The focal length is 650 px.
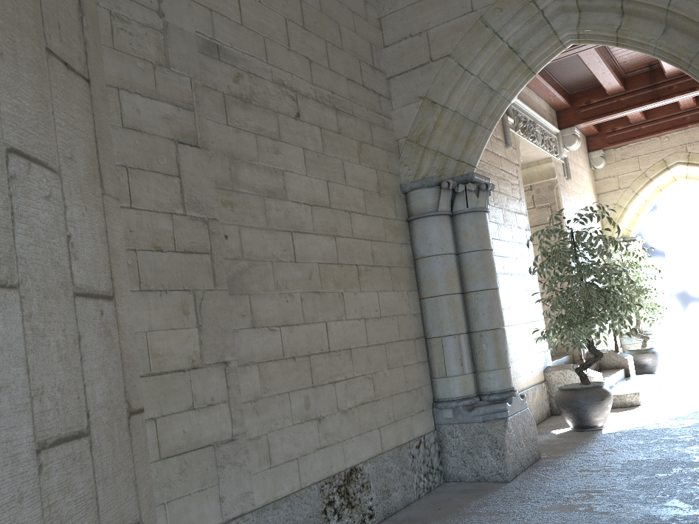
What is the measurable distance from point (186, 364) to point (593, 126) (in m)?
7.54

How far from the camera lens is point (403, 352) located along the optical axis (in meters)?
3.54

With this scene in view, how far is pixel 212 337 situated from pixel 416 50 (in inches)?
90.5

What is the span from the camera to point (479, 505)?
308cm

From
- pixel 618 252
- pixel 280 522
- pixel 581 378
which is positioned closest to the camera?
pixel 280 522

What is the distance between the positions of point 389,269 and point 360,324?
467mm

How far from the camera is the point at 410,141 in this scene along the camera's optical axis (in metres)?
3.87

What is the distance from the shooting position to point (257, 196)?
8.96ft

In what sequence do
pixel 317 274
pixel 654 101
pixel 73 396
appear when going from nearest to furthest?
pixel 73 396
pixel 317 274
pixel 654 101

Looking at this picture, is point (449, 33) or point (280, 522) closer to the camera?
point (280, 522)

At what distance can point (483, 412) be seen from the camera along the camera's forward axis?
11.6ft

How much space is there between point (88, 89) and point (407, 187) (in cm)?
212

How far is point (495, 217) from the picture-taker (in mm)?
5200

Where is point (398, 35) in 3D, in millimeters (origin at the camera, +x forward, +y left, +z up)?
(3927, -292, 1328)

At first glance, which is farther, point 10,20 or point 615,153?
point 615,153

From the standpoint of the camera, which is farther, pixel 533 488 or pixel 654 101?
pixel 654 101

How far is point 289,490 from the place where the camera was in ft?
8.38

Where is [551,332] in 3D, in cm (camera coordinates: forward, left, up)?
(491, -153, -53)

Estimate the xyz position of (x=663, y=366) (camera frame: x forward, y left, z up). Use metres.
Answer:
(8.28, -4.03, -1.34)

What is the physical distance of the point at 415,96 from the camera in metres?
3.86

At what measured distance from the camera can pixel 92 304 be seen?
71.8 inches

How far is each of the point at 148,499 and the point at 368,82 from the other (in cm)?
259

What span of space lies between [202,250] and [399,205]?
65.3 inches
